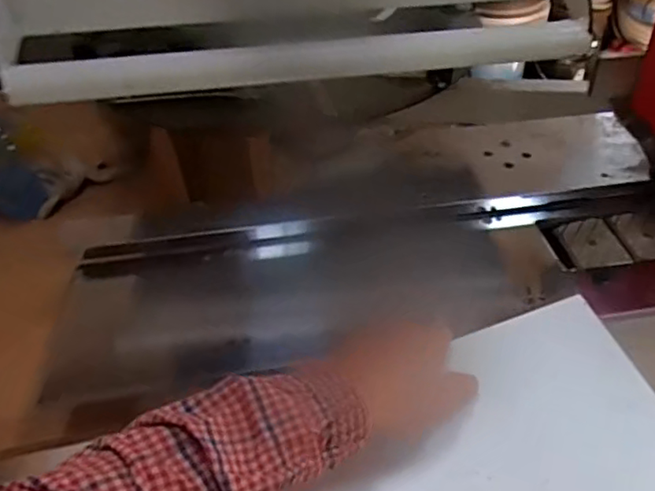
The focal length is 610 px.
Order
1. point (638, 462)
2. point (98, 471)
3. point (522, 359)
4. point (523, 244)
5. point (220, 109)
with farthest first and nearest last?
1. point (220, 109)
2. point (523, 244)
3. point (522, 359)
4. point (638, 462)
5. point (98, 471)

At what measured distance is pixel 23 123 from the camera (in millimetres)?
871

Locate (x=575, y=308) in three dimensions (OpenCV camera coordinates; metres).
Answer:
(0.219, 0.056, 0.521)

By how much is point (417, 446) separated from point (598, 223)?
38.3 centimetres

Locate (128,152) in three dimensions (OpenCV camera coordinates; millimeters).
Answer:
(-298, -142, 937)

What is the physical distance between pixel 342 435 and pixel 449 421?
121 mm

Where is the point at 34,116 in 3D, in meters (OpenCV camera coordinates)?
(-0.407, -0.181, 0.875)

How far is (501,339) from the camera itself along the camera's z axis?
1.633 feet

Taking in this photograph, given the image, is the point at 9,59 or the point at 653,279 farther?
the point at 653,279

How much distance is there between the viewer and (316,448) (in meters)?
0.368

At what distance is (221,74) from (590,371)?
426 mm

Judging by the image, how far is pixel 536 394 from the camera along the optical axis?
1.529 feet

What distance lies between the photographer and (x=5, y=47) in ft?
1.960

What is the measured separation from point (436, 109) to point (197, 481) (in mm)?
856

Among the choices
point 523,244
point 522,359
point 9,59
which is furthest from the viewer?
point 523,244

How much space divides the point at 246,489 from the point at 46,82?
1.548 feet

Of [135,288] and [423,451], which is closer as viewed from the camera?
[423,451]

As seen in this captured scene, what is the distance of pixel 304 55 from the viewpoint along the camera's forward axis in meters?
0.575

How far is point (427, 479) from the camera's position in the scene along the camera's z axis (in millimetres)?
446

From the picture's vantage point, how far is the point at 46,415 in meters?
0.640

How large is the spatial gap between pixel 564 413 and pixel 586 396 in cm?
2.3

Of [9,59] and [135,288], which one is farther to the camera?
[135,288]

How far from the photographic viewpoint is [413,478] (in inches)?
17.58
